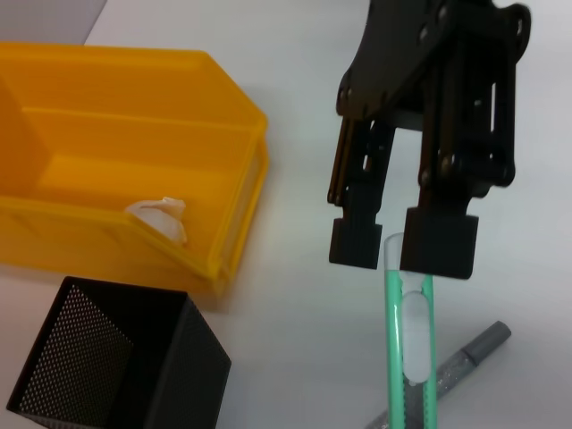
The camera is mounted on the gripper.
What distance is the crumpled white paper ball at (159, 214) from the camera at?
39.9 cm
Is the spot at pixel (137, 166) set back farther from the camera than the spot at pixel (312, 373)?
yes
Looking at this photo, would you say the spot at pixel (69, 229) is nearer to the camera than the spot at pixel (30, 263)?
yes
